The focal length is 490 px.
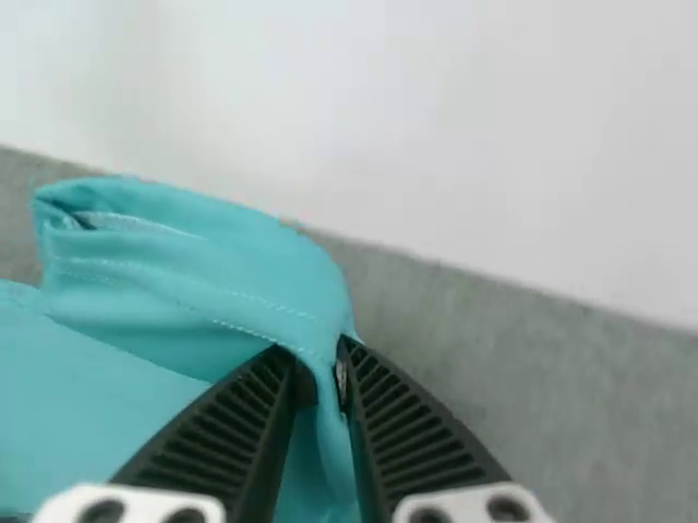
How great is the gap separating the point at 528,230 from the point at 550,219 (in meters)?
0.02

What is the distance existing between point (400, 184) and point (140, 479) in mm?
389

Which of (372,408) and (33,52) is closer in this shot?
(372,408)

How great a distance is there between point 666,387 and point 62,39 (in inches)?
23.92

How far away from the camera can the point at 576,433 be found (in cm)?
42.4

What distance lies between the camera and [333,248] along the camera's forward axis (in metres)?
0.47

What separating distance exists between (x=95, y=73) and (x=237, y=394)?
1.239 ft

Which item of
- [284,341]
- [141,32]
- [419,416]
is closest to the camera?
[419,416]

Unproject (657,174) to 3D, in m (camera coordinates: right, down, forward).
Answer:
(0.249, -0.073, 0.414)

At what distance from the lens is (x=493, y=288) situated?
1.637ft

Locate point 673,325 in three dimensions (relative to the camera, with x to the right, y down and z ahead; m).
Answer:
(0.342, 0.069, 0.537)

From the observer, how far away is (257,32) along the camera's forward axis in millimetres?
359

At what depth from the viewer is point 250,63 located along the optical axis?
37.0 cm

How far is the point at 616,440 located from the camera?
0.43 meters

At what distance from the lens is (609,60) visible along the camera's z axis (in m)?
0.35

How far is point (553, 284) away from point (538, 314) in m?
0.04

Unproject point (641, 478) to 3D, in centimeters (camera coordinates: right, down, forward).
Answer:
(23.8, 18.3, 41.5)

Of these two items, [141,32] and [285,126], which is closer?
[141,32]

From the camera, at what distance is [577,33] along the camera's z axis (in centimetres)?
34.3

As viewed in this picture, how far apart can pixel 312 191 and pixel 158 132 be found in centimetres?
14.1

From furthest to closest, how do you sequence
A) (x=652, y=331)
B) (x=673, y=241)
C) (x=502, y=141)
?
(x=652, y=331), (x=673, y=241), (x=502, y=141)

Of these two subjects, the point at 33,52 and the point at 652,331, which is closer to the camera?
the point at 33,52

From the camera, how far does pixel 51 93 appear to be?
1.322ft
